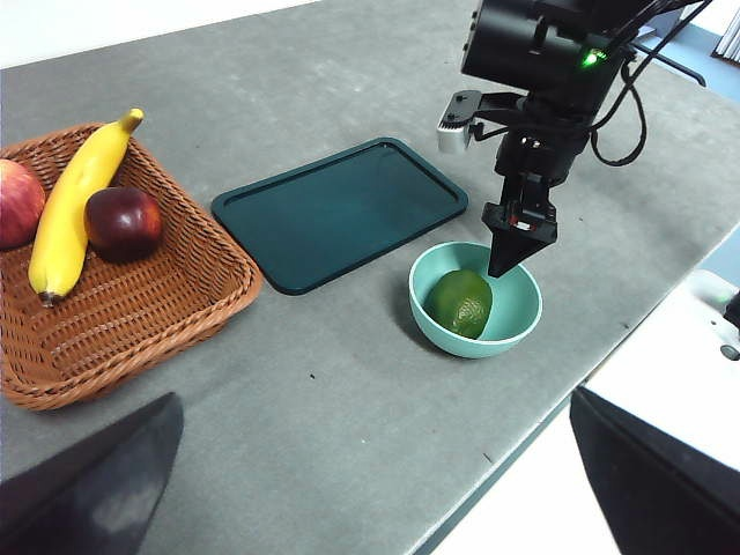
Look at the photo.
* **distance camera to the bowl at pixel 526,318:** 47.8 centimeters
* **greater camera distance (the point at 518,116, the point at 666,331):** the point at 666,331
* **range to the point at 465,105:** 43.4 centimeters
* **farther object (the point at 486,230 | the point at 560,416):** the point at 486,230
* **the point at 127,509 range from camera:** 10.0 centimeters
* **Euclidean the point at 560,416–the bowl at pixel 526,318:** 9.0 centimeters
